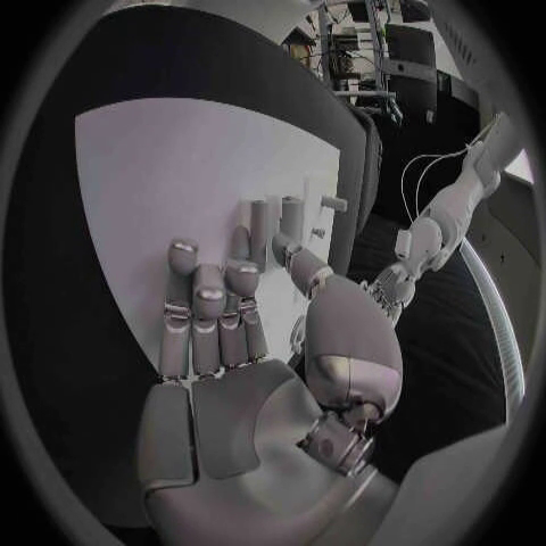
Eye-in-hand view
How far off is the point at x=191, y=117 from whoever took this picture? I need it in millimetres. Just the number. 74
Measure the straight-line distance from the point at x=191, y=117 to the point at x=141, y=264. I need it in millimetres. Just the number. 85
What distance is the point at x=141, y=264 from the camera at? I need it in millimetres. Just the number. 79
